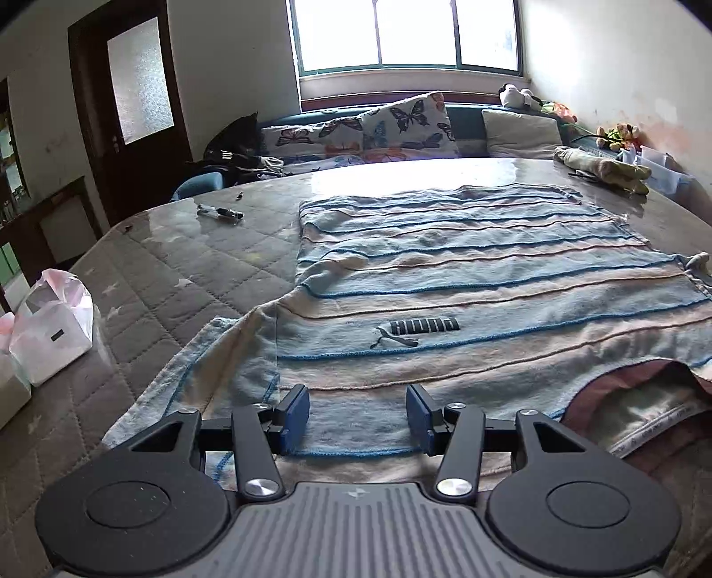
[request] Pick the farther one: point x=375, y=75 or point x=275, y=329.
Options: point x=275, y=329 | point x=375, y=75
[reply] point x=375, y=75
[request] Depth comparison between point x=460, y=248 and point x=499, y=104: which is farther?
Options: point x=499, y=104 | point x=460, y=248
[reply] point x=499, y=104
[request] Roughly how far is point x=460, y=248 from point x=206, y=66 in the actual scene?
Options: 20 in | 41 in | 9 in | 86 in
[reply] 86 in
[request] Point x=375, y=75 is how far from point x=521, y=163?
Options: 48 in | 89 in
[reply] 89 in
[request] Less than 30 in between the lens and point x=504, y=190?
Options: No | Yes
[reply] Yes
[request] 50 in — is point x=521, y=163 closer than that to the camera?
Options: No | Yes
[reply] Yes
[request] How far does the camera sit from point x=206, y=66?
Options: 59 in | 27 in
[reply] 59 in
[request] Length of the straight line joining point x=499, y=104 and point x=275, y=329?
Options: 108 in | 218 in
[reply] 108 in
